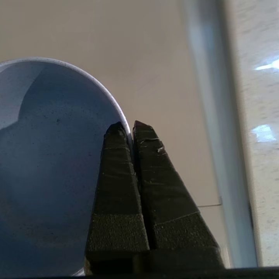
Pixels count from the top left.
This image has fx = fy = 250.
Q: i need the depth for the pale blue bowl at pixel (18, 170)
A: 15.8cm.
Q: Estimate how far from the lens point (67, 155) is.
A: 16.1cm.
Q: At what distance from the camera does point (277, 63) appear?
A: 23.5cm.
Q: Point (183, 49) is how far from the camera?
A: 24.0cm.
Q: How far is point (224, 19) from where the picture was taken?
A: 21.7cm.
